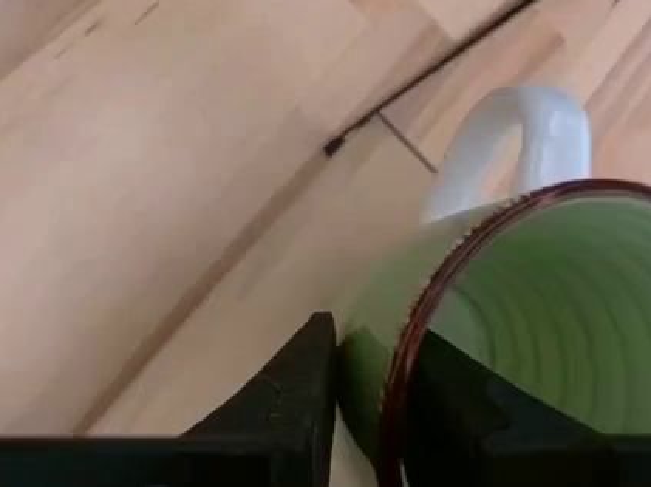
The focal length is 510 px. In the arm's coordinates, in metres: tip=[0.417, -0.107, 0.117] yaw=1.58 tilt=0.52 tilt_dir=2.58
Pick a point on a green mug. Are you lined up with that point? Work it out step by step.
Green mug: at (583, 280)
Where the gripper would land: (284, 311)
Error right in the image ≈ 0.057 m
Error up in the image ≈ 0.010 m
Image right, in the arm's axes = (cos(yaw), sin(yaw)) = (cos(1.58), sin(1.58)) = (-0.009, 1.000)
Image up, in the arm's axes = (-sin(yaw), cos(yaw)) = (-1.000, -0.009)
Move = error right · image right + error up · image up = 0.057 · (-0.009, 1.000) + 0.010 · (-1.000, -0.009) = (-0.011, 0.057) m
Target = tip + move = (0.417, -0.107) + (-0.011, 0.057) = (0.406, -0.050) m
Length of the move = √((-0.011)² + 0.057²) = 0.058 m
Lined up (within 0.02 m)? 0.058 ≥ 0.02, so no
